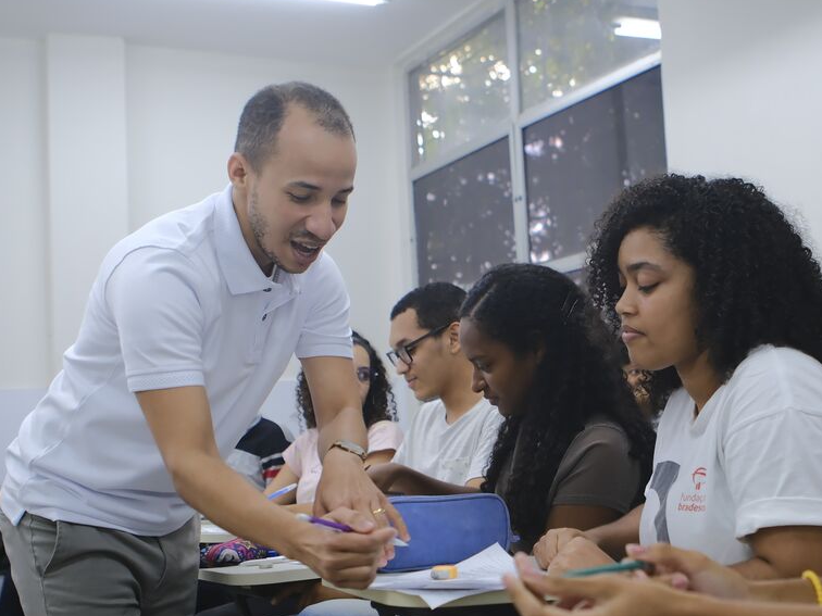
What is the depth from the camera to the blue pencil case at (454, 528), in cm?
175.6
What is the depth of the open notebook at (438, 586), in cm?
152.5
